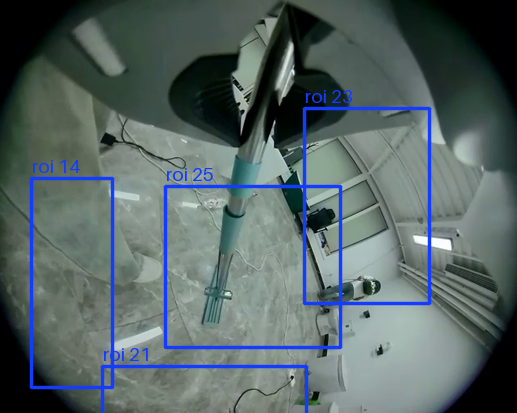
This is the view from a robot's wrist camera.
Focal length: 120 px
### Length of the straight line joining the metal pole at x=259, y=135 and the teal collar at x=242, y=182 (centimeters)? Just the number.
4.5

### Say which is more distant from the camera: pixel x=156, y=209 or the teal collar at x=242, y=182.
pixel x=156, y=209

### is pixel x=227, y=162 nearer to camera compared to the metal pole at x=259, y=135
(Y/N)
N

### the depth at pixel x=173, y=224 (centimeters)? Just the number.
57.0

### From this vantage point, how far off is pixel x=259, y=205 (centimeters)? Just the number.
166.5

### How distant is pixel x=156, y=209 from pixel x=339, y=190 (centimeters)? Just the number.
417.4

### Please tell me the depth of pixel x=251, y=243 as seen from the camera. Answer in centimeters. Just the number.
112.2

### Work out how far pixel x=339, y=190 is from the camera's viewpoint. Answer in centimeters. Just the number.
332.6

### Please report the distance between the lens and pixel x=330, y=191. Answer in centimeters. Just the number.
345.6

